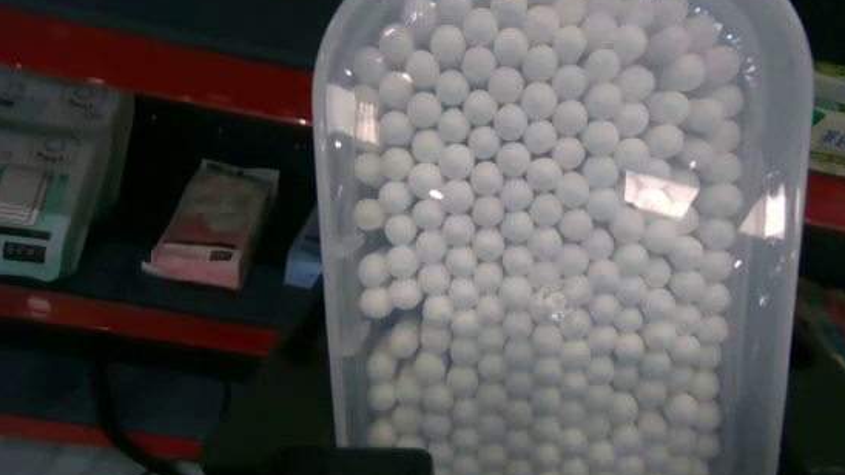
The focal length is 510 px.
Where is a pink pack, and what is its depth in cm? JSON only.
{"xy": [212, 224], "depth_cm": 70.6}
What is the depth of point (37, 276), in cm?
63.1
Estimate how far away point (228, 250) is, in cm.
68.2
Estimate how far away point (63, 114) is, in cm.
68.8
